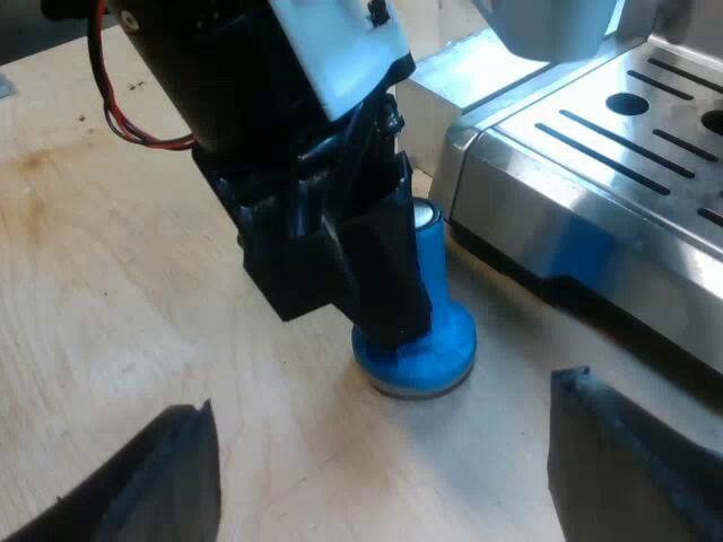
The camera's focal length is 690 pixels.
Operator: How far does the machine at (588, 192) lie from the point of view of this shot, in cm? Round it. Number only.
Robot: 27
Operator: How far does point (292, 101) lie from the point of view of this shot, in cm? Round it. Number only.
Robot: 19
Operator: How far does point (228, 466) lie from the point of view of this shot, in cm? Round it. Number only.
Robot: 26
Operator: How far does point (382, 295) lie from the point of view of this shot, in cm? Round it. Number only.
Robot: 23
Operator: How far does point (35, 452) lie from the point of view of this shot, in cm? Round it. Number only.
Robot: 27
